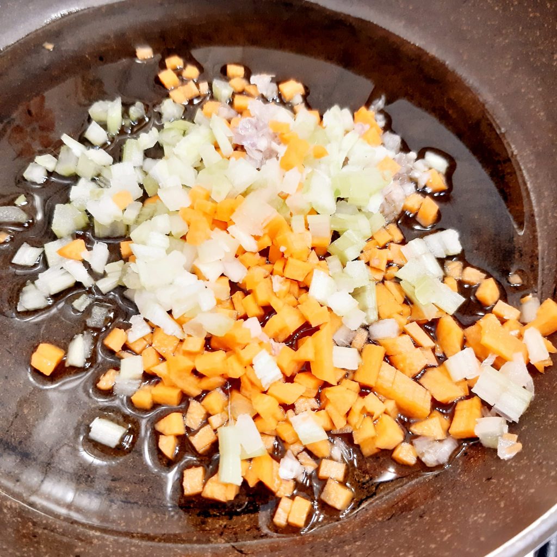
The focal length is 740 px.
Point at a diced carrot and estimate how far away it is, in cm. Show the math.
Location: (403, 391)
Edges: (378, 372), (428, 413)
Size in pixels = √((428 - 378)² + (413 - 372)²) = 65 px
Real size ≈ 2.0 cm
Distance from the camera = focal length · real size / size in pixels = 740 · 2.0 / 65 = 22.8 cm
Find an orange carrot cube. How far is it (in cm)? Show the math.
Location: (47, 358)
Edges: (35, 367), (61, 348)
Size in pixels = √((61 - 35)² + (367 - 348)²) = 32 px
Real size ≈ 1.0 cm
Distance from the camera = focal length · real size / size in pixels = 740 · 1.0 / 32 = 23.1 cm
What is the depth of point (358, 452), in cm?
22.6
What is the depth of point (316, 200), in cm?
24.0
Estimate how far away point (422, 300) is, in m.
0.235
